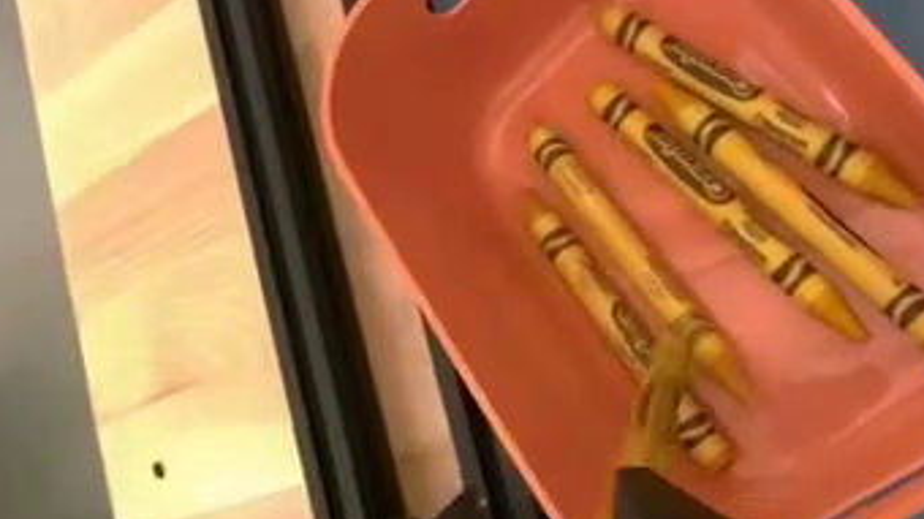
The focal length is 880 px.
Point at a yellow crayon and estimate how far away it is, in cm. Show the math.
Pixel: (688, 66)
Edge pixels: (600, 14), (915, 202)
Span in the image = √((915 - 600)² + (202 - 14)²) = 367 px
Physical span ≈ 9.1 cm
Depth = focal length · physical span / span in the image = 880 · 9.1 / 367 = 21.8 cm
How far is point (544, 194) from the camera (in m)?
0.24
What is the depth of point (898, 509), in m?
0.15
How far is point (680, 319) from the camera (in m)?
0.22
